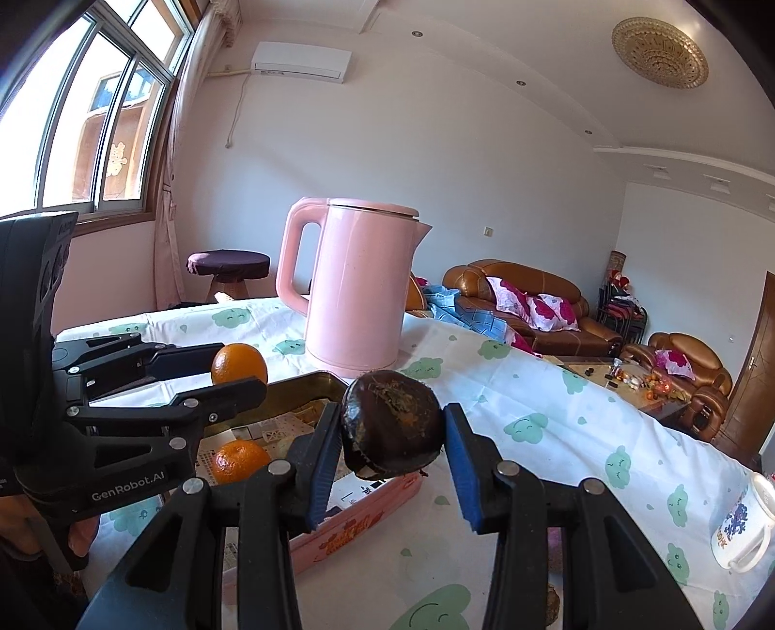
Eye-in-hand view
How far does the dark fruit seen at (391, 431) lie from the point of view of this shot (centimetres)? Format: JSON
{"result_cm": 10.0}

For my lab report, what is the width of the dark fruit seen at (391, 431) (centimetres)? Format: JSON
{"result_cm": 3.8}

